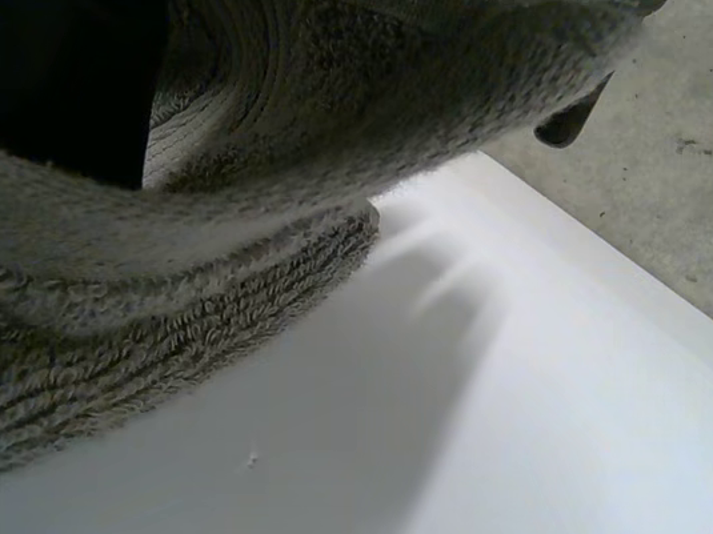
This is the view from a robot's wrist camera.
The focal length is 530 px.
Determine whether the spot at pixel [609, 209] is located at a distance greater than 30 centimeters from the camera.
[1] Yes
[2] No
[1]
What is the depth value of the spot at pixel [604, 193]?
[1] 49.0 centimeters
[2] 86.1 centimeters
[1]
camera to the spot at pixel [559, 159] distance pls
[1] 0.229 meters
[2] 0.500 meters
[2]
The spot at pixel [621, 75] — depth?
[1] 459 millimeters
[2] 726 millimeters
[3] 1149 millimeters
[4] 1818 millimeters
[1]
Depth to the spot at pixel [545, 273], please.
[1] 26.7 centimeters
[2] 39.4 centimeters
[2]
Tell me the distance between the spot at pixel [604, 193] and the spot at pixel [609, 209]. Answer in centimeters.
1.6 centimeters
